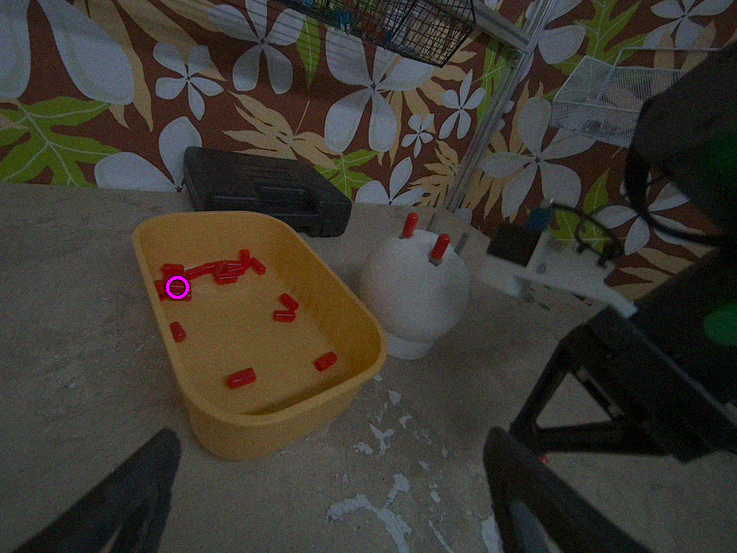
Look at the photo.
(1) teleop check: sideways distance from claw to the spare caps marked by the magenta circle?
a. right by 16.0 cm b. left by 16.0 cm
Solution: b. left by 16.0 cm
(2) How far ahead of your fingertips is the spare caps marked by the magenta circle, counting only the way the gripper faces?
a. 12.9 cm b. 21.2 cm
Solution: b. 21.2 cm
